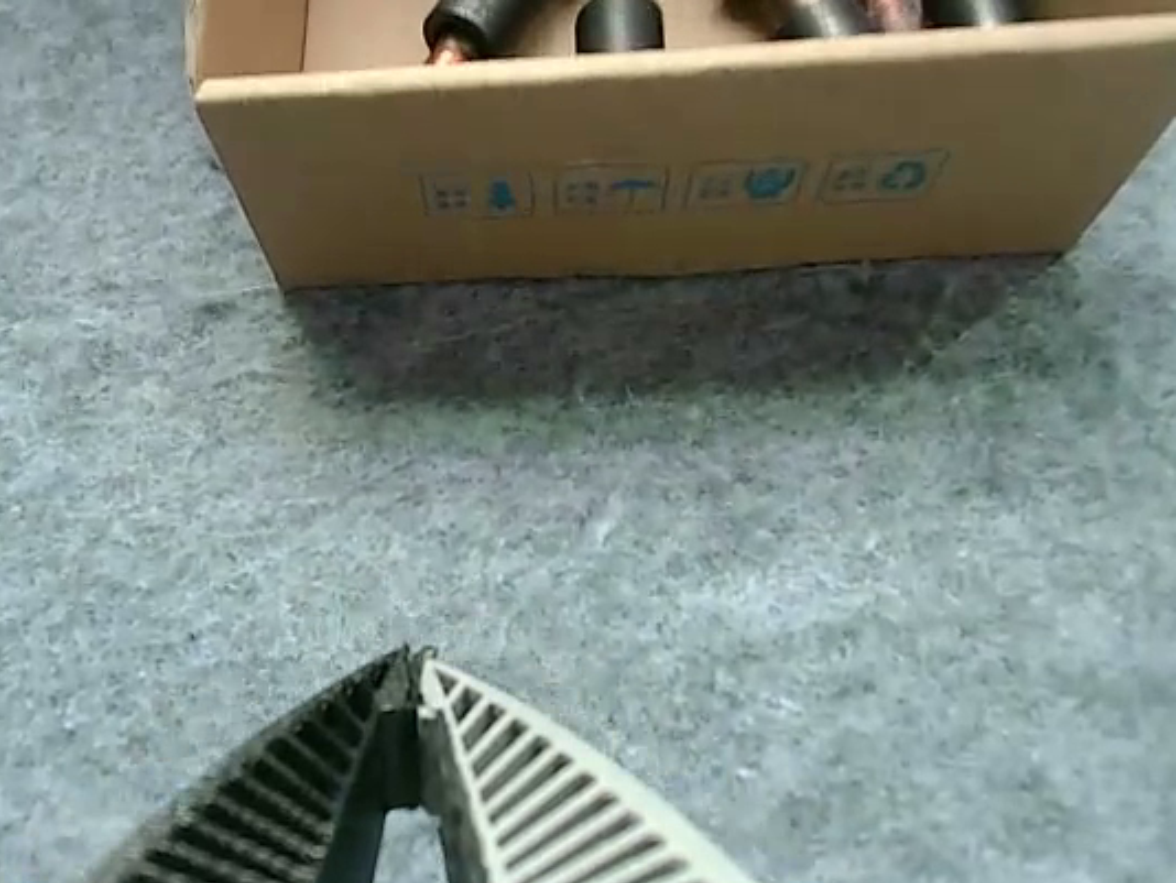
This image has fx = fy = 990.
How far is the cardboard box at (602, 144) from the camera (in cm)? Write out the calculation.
True size ≈ 14.3 cm
Opposite edges: (214, 144), (1150, 144)
Size in pixels = 1150 − 214 = 936 px
Distance from the camera = focal length × true size ÷ size in pixels = 990 × 14.3 ÷ 936 = 15.1 cm
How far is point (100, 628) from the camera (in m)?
0.175
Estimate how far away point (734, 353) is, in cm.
18.1
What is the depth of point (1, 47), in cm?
22.9
